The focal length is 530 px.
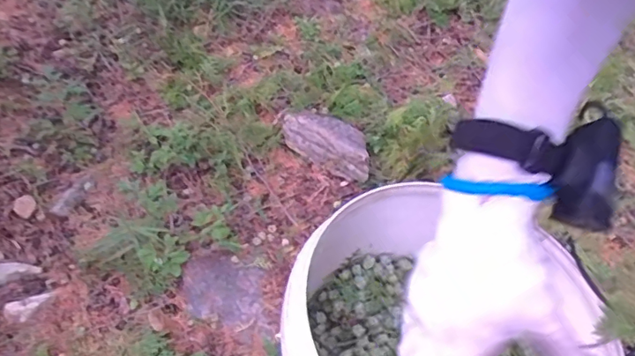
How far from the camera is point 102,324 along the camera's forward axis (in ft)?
2.57

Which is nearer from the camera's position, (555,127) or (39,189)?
(555,127)

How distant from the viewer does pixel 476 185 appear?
332 mm

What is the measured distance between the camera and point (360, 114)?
114.3 centimetres

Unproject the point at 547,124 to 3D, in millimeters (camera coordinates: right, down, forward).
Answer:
(141, -33, 328)

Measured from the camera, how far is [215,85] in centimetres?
109.1

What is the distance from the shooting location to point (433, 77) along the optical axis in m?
1.30

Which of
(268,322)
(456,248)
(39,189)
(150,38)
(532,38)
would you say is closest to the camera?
(532,38)

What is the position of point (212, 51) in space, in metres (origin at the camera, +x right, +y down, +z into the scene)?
(-0.234, -0.283, 1.193)

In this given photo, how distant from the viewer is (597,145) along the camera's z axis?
13.18 inches

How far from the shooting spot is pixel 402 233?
64.4 cm

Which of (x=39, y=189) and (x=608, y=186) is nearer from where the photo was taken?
(x=608, y=186)

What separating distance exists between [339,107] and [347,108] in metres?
0.02

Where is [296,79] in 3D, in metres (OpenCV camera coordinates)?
(-0.045, -0.211, 1.147)

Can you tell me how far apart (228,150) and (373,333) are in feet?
1.61

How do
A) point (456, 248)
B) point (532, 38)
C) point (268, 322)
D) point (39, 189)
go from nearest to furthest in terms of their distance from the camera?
point (532, 38) < point (456, 248) < point (268, 322) < point (39, 189)

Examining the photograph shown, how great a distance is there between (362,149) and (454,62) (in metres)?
0.48

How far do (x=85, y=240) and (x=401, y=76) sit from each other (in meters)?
0.78

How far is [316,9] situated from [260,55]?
23.0cm

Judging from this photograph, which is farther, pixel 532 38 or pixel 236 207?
pixel 236 207

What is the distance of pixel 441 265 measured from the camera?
366 millimetres

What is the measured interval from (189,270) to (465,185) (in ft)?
1.99

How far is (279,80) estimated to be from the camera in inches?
45.11
